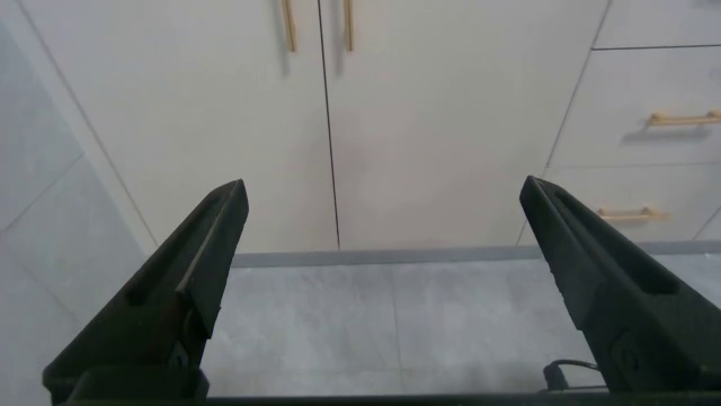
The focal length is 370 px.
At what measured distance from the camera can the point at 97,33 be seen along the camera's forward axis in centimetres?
50.0

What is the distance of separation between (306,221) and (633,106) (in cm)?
64.4

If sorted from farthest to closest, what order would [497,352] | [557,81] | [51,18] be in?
[497,352] > [557,81] > [51,18]

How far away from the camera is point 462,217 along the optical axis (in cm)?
79.2

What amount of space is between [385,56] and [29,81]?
0.521 m

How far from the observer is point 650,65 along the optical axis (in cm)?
58.4

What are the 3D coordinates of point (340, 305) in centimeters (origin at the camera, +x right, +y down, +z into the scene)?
(-4.7, 22.9, 86.9)

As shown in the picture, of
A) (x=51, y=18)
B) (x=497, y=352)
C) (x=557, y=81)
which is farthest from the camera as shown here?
(x=497, y=352)

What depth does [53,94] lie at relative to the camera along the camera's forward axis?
55.2 cm

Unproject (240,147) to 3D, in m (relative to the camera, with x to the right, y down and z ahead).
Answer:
(-0.211, -0.108, 0.641)

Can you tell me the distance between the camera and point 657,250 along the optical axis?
0.946m

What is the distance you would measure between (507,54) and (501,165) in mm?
215

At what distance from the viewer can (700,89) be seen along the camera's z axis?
0.625 metres

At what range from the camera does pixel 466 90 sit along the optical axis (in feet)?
1.946

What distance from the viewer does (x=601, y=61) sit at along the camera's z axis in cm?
57.2

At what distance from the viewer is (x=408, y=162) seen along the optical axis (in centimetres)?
68.6

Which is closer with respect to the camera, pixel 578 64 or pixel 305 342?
pixel 578 64

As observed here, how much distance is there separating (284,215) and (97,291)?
362 millimetres

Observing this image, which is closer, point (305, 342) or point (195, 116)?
point (195, 116)

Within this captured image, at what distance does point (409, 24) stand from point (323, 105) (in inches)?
7.07

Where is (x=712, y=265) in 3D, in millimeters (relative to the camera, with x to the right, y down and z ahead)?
(921, 148, 940)

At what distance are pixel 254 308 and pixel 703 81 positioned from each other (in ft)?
3.225
